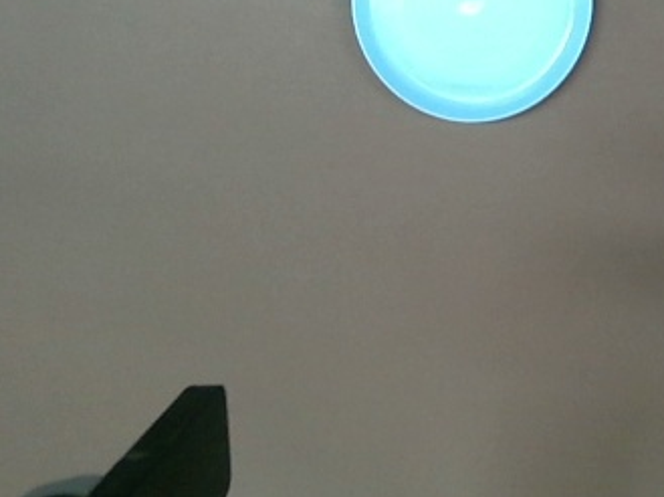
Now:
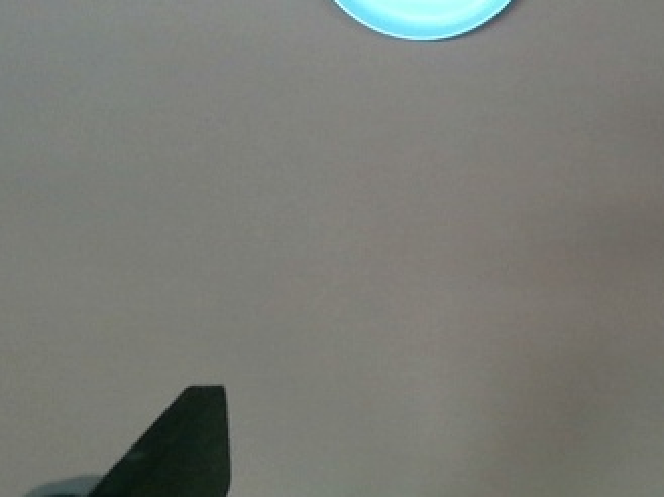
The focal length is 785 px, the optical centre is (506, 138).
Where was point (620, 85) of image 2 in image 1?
[663, 173]
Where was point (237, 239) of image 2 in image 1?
[268, 310]
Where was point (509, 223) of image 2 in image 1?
[544, 306]
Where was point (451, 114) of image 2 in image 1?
[490, 194]
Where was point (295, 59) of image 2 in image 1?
[337, 133]
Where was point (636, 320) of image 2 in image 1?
out of view
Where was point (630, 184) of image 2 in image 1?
out of view
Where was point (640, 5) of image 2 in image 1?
out of view
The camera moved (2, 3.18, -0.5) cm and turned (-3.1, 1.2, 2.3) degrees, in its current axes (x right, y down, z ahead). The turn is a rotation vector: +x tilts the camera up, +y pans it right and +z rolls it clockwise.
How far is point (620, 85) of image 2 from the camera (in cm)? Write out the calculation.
In image 1: (663, 173)
Lens distortion: small
With the camera's turn undone = (663, 173) rotated by (3.1, -1.2, -2.3) degrees = (646, 124)
Disparity in y = 124 - 85 = 39 px
Pixels from centre = 124 - 138 = -14 px
Depth = (focal length × move down - pixels from centre × move ahead) / disparity = (785 × 3.18 - (-14) × (-0.5)) / 39 = (2496.3 - 7) / 39 = 2489.3 / 39 = 63.8 cm
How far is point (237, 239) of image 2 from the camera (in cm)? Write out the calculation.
In image 1: (268, 310)
Lens distortion: small
With the camera's turn undone = (268, 310) rotated by (3.1, -1.2, -2.3) degrees = (259, 277)
Disparity in y = 277 - 239 = 38 px
Pixels from centre = 277 - 138 = 139 px
Depth = (focal length × move down - pixels from centre × move ahead) / disparity = (785 × 3.18 - 139 × (-0.5)) / 38 = (2496.3 - (-69.5)) / 38 = 2565.8 / 38 = 67.5 cm
